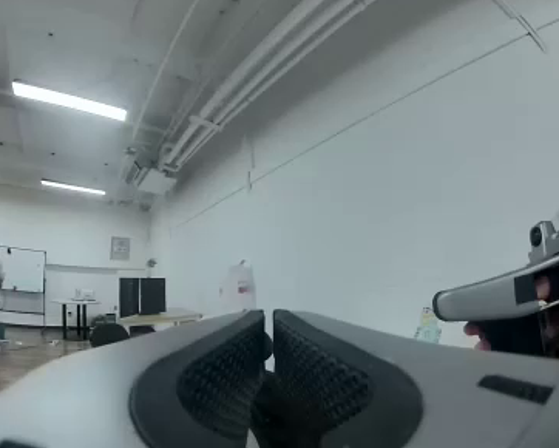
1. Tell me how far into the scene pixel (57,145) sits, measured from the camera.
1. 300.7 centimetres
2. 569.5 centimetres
1. 300.7 centimetres
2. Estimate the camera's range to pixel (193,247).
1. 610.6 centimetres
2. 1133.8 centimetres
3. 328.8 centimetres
3. 328.8 centimetres
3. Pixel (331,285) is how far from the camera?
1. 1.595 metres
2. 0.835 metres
1. 1.595 metres
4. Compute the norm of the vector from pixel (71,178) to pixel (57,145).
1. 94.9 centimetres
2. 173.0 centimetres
1. 94.9 centimetres
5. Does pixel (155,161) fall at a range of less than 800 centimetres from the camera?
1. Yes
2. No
1. Yes
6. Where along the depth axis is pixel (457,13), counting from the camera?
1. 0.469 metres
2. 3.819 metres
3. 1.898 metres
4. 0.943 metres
4. 0.943 metres
